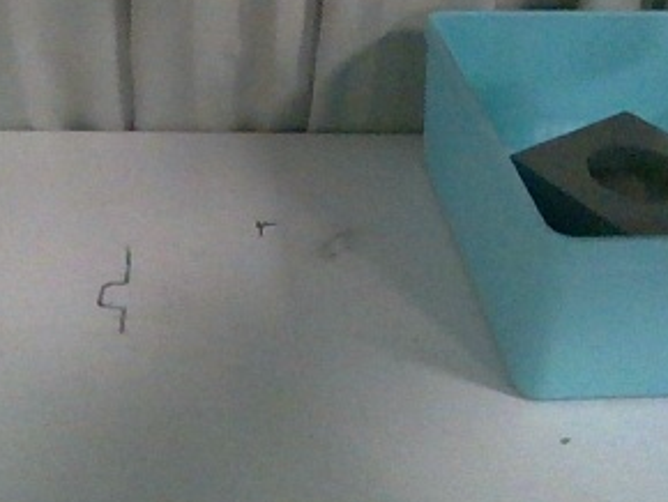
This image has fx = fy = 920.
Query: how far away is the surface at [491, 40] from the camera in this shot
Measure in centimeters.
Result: 58.1 centimeters.
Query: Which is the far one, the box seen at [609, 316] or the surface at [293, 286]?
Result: The surface at [293, 286].
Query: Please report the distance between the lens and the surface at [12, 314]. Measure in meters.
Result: 0.477 meters.
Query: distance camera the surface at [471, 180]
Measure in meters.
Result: 0.499 meters.
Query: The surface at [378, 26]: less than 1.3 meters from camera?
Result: Yes.
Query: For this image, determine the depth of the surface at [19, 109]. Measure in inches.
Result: 23.8 inches.
